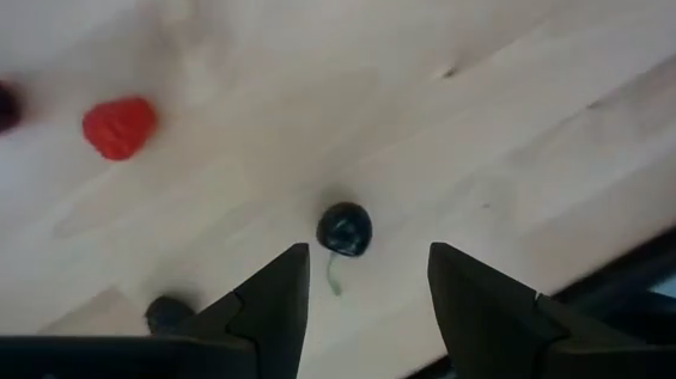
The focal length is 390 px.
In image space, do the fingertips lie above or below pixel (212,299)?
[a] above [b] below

[a] above

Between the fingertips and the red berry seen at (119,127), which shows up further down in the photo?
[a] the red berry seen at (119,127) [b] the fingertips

[b] the fingertips

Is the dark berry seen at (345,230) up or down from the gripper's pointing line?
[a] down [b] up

[a] down

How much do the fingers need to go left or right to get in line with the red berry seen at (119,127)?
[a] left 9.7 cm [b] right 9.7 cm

[a] left 9.7 cm

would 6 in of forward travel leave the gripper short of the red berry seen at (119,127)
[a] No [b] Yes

[a] No

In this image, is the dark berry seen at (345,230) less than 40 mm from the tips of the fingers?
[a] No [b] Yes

[a] No

